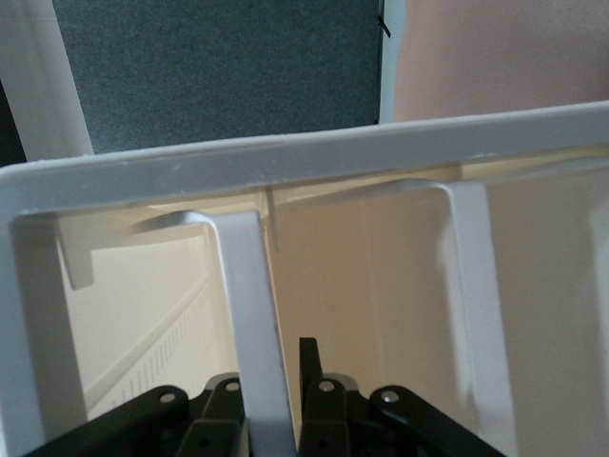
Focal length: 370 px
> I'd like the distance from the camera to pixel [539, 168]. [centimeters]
The camera is 12.5 cm from pixel [539, 168].
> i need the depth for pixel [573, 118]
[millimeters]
Around 112 mm.
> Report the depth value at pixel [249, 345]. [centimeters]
Estimated at 10.2 cm.
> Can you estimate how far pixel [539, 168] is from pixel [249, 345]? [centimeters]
~11.1 cm
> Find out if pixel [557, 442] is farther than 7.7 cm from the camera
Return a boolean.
true
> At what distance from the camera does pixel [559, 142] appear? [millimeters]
Estimated at 112 mm.
